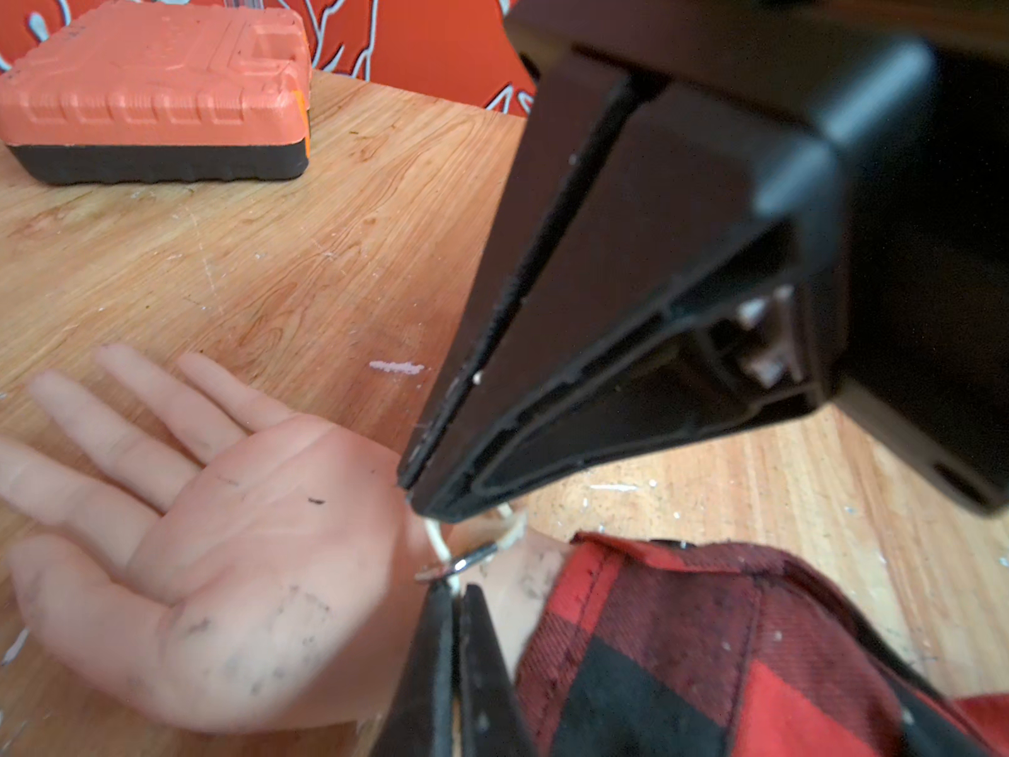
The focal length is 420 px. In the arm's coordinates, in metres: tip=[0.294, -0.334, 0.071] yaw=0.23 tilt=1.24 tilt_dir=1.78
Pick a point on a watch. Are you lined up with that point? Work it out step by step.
Watch: pixel (461, 561)
Going straight down, the gripper lands at: (444, 667)
Error right in the picture ~ 0.001 m
Error up in the picture ~ 0.008 m
Picture right, in the arm's axes = (cos(yaw), sin(yaw)) = (cos(0.23), sin(0.23)) = (0.974, 0.228)
Picture up, in the arm's axes = (-sin(yaw), cos(yaw)) = (-0.228, 0.974)
Move = error right * picture right + error up * picture up = 0.001 * (0.974, 0.228) + 0.008 * (-0.228, 0.974) = (-0.001, 0.008) m
Goal = tip + move = (0.294, -0.334) + (-0.001, 0.008) = (0.293, -0.326) m
Distance to move = sqrt((-0.001)**2 + 0.008**2) = 0.008 m
Lined up (within 0.02 m)? 0.008 < 0.02, so yes
